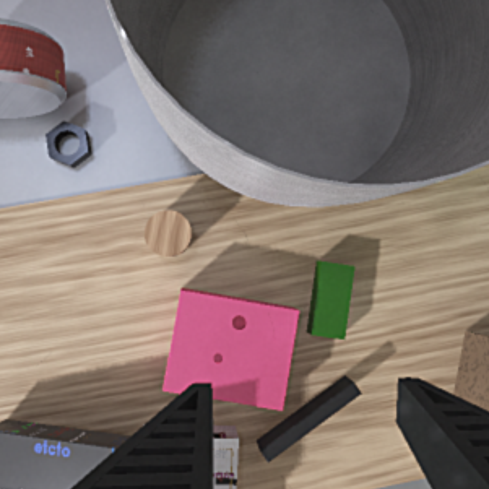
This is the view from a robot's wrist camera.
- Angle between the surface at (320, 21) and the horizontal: 0°
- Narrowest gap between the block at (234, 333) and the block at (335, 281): 12 millimetres
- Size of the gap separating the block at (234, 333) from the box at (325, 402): 13 millimetres
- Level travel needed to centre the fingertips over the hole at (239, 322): 6 millimetres
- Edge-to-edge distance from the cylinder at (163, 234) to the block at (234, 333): 21 millimetres
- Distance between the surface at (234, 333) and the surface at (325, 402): 74 millimetres
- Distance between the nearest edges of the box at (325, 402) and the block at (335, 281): 26 millimetres
